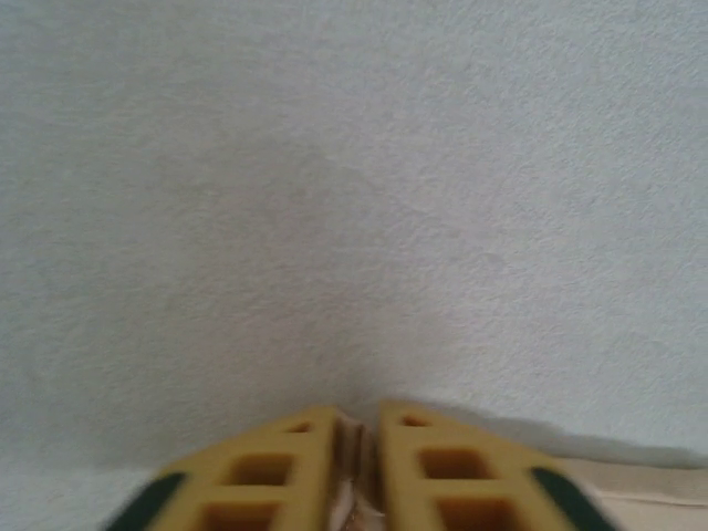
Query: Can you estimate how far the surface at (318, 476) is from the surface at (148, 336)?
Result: 1.7 inches
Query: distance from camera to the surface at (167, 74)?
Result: 3.1 inches
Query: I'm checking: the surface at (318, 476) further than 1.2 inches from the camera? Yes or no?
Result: Yes
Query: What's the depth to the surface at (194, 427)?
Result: 3.6 inches
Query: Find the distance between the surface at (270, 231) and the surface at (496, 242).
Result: 2.0 inches
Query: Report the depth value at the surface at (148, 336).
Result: 3.4 inches
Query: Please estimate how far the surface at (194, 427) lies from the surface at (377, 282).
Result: 2.0 inches
